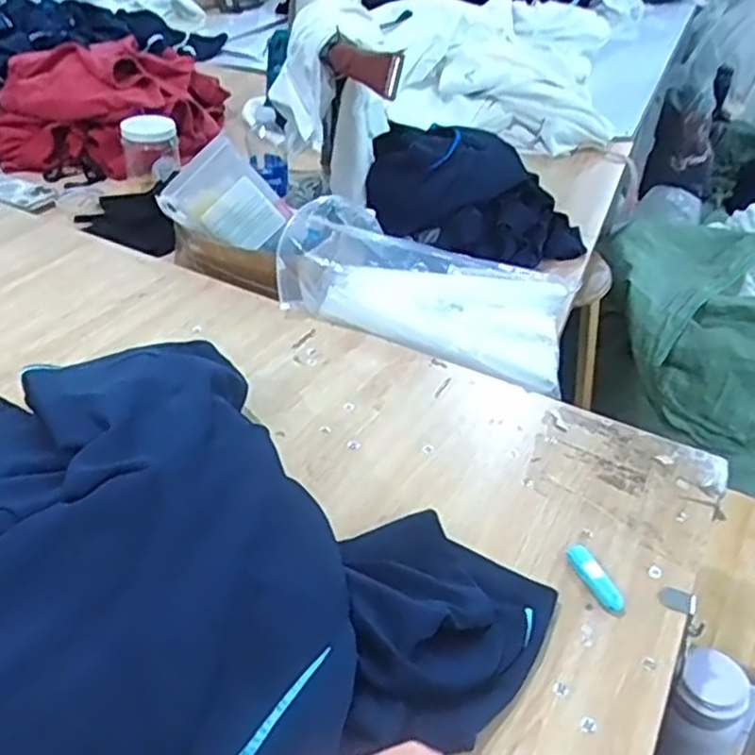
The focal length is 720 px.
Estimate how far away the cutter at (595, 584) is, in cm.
63.7
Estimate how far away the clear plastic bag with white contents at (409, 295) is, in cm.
97.0
